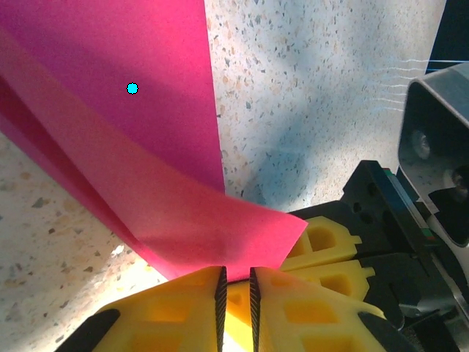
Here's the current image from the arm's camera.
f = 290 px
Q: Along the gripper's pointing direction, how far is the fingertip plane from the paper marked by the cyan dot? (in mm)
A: 15 mm.
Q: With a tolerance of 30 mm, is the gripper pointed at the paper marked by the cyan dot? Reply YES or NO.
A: NO.
